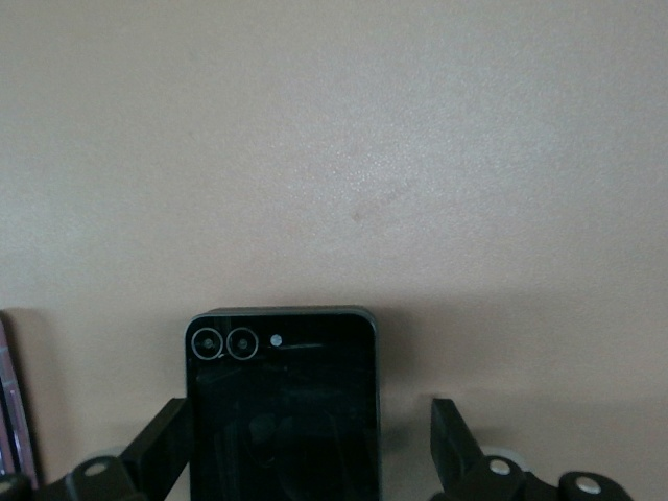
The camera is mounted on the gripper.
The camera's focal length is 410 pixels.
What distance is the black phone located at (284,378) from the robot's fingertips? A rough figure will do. 0.03 m.
